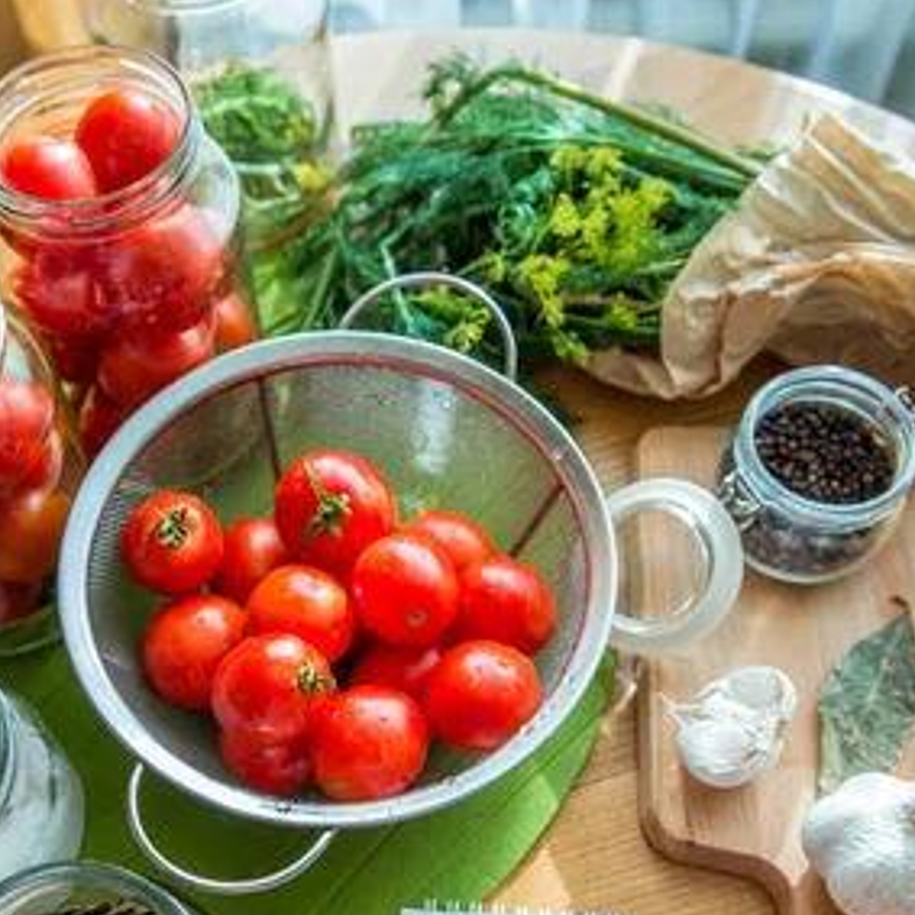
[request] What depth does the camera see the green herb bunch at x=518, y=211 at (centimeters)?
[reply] 78
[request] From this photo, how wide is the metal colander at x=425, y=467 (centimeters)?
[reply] 21
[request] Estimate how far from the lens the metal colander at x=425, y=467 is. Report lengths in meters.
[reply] 0.75
